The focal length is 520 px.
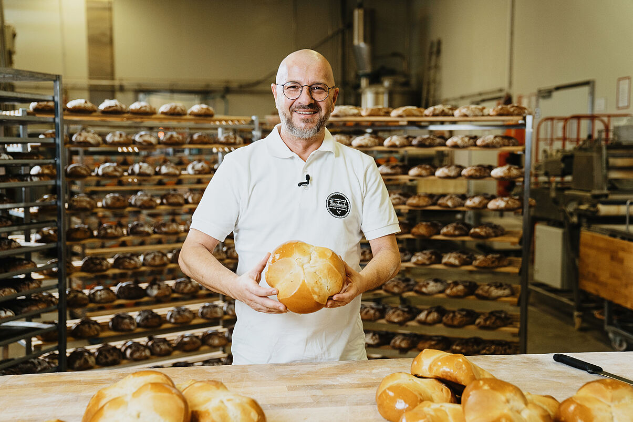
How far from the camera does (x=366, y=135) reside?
422cm

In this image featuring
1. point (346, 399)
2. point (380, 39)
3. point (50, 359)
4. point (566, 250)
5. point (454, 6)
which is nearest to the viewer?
point (346, 399)

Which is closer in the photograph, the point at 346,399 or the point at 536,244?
the point at 346,399

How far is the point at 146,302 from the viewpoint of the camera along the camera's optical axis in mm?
4195

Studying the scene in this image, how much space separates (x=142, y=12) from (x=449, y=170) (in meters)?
8.63

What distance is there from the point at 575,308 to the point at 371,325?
2.03m

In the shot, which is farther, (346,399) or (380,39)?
(380,39)

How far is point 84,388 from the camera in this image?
4.27ft

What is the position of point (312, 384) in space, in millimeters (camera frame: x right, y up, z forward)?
(-11, -444, 1333)

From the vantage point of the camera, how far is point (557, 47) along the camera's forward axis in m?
6.68

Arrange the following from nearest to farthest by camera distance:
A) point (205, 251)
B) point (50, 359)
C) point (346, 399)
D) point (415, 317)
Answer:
point (346, 399) → point (205, 251) → point (50, 359) → point (415, 317)

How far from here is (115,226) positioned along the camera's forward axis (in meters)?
3.80

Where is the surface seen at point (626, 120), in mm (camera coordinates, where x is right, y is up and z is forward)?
(2962, 863, 4992)

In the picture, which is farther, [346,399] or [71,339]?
[71,339]

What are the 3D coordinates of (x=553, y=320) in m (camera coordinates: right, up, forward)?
(2.40, -1.11, 5.29)

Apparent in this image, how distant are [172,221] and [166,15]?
777cm

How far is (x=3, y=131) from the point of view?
10.8 feet

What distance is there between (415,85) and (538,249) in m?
6.25

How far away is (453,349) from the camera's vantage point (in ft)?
12.5

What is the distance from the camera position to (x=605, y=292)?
4.43 meters

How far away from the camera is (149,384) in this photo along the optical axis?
2.85 ft

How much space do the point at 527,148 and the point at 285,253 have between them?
2724 millimetres

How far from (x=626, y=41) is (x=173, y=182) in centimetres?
482
